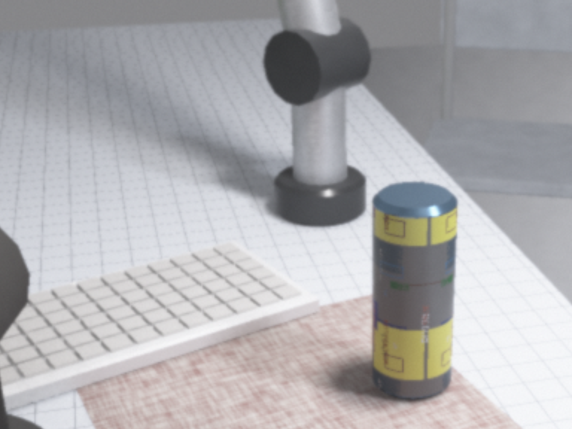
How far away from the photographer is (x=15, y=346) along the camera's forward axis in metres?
0.722

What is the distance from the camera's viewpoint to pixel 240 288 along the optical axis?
2.594ft

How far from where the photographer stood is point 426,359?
0.653 metres

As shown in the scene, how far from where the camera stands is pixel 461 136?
7.752ft

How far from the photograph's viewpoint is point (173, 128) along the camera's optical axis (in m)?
1.213

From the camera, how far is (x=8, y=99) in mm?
1337

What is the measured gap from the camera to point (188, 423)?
65.6 centimetres

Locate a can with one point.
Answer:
(413, 288)

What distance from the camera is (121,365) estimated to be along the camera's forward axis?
709 millimetres

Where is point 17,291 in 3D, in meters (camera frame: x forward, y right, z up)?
(0.554, -0.137, -0.040)
